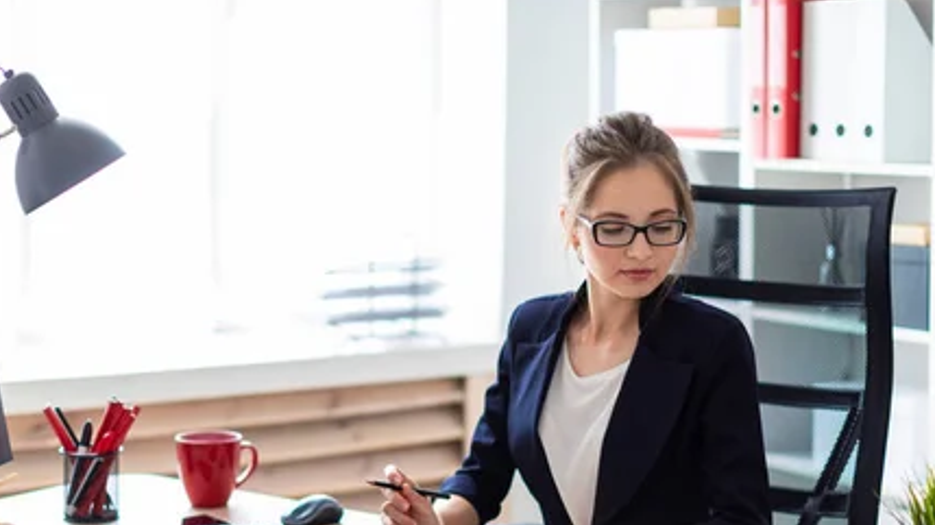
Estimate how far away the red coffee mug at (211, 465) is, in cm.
262.1
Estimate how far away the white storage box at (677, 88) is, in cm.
385.4
